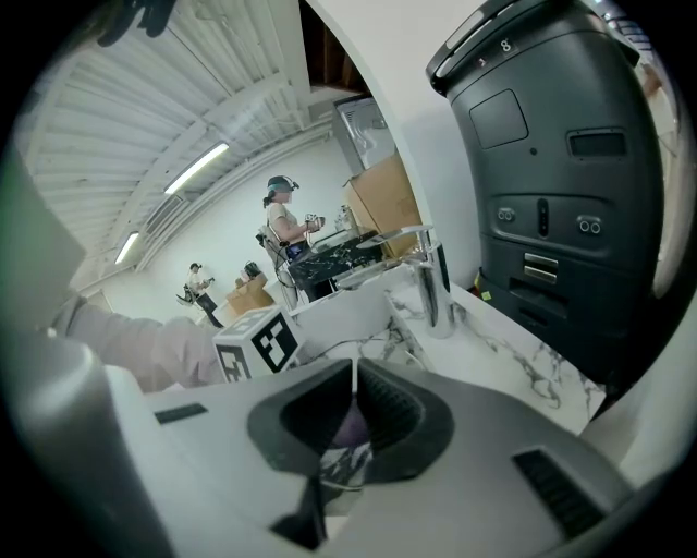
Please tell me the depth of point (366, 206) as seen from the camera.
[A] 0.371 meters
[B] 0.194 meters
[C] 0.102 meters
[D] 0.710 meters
D
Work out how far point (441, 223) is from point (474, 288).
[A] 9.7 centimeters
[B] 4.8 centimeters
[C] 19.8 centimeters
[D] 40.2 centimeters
D
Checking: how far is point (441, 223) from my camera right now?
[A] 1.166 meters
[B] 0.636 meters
B
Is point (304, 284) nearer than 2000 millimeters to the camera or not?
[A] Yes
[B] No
A
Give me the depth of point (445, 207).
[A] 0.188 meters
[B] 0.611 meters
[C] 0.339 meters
B
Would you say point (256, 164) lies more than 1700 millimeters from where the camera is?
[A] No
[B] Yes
B
